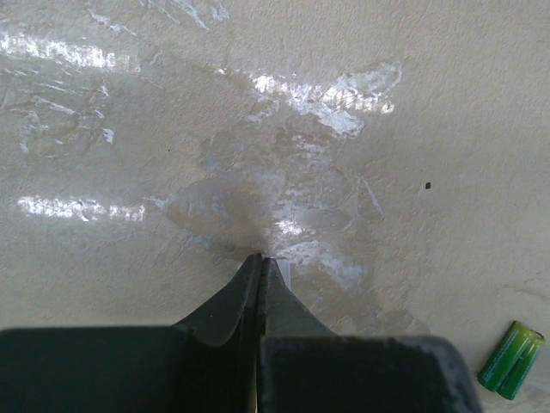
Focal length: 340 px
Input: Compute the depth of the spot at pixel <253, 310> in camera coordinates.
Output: 8.7 centimeters.
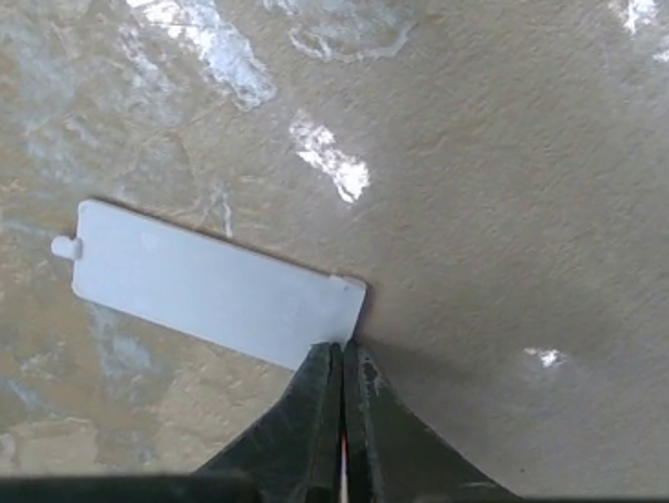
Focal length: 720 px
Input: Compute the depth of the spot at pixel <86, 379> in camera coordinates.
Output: 17.0 centimeters.
